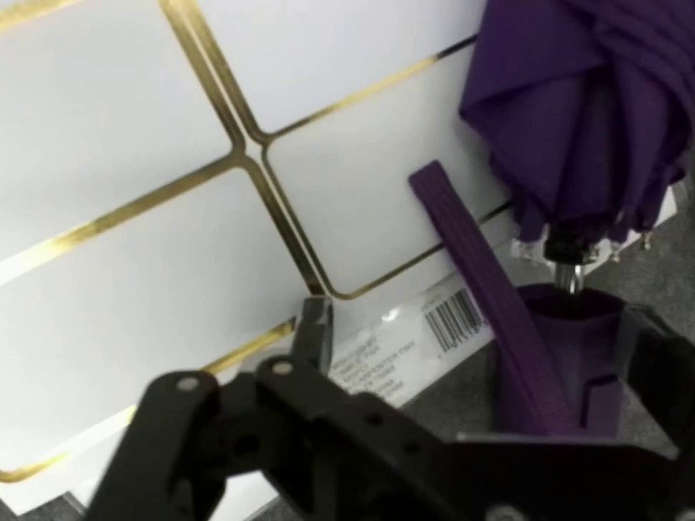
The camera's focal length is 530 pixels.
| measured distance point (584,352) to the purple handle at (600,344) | 0.6 cm |
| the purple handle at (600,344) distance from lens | 15.7 cm |
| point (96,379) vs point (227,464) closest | point (227,464) |
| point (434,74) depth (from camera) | 15.8 cm |
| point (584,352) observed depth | 15.7 cm |
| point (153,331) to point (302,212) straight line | 5.4 cm |
